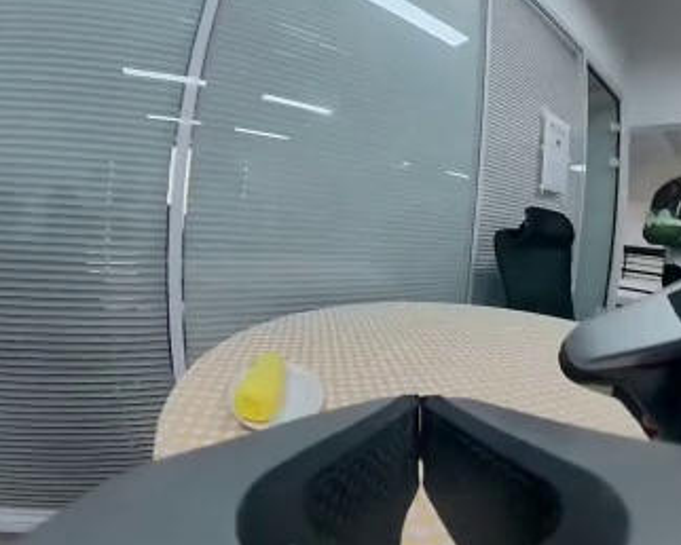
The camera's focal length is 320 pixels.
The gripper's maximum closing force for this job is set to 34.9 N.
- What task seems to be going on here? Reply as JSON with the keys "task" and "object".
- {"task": "reaching for or placing an item on a round table", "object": "yellow rolled item on a white plate"}
- If I'm looking through this camera, how far away is the surface at (512, 193)?
- Approximately 130 cm
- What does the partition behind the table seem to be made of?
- Glass panels with blinds
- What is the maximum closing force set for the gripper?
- The maximum closing force is set to 34.9 N.
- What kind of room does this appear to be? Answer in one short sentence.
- It looks like an office with glass partition walls and blinds.
- What distance separates the table located at (424, 328) from the camera?
- Approximately 73 cm
- Is the surface at (214, 271) nearer to the point the photo was taken from than the plate located at (295, 396)?
- No
